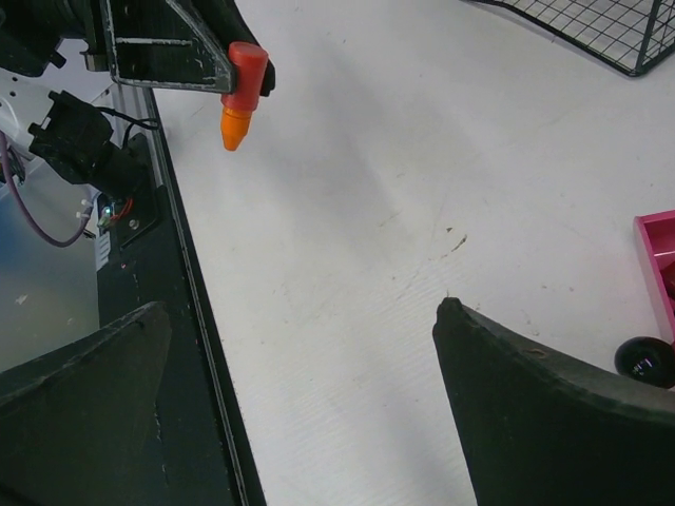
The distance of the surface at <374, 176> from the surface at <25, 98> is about 38 cm.
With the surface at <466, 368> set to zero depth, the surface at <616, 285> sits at 19 cm.
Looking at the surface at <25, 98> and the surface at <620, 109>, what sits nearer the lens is the surface at <620, 109>.
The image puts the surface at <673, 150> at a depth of 33 cm.
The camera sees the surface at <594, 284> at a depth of 32 cm.
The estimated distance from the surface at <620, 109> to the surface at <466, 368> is 33 cm.
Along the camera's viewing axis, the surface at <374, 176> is 44 cm out.
